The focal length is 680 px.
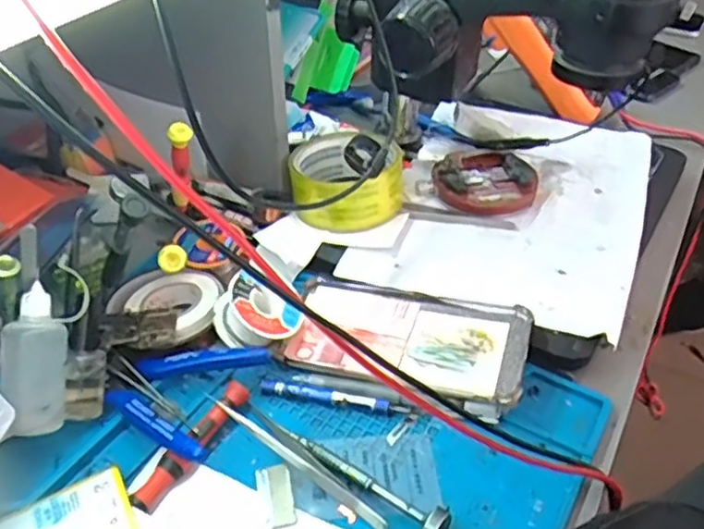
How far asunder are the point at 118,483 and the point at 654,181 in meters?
0.494

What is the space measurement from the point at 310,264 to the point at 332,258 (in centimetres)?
1.8

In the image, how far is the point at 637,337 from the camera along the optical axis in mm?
487

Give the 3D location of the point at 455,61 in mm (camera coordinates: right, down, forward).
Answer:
(77, -149, 504)

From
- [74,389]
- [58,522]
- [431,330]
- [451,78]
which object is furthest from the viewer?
[451,78]

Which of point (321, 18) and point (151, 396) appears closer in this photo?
point (151, 396)

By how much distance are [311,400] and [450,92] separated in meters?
0.256

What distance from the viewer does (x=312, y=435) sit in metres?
0.426

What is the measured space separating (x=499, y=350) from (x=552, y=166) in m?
0.228

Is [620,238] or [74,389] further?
[620,238]

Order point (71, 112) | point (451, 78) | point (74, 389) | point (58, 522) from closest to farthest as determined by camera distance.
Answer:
point (58, 522), point (74, 389), point (451, 78), point (71, 112)

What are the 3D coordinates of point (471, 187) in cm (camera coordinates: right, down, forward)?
(9.9, -6.4, 56.4)

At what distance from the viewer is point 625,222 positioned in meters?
0.548

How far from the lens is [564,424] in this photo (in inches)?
17.05

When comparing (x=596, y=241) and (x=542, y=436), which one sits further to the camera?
(x=596, y=241)

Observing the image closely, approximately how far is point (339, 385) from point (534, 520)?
14.1cm

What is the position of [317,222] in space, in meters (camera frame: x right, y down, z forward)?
(-0.028, -0.033, 0.543)

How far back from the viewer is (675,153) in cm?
65.2

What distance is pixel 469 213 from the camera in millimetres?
552

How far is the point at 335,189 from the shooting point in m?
0.516

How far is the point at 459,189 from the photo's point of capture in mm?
558

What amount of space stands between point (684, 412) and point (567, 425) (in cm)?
118.6

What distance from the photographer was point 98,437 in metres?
0.421
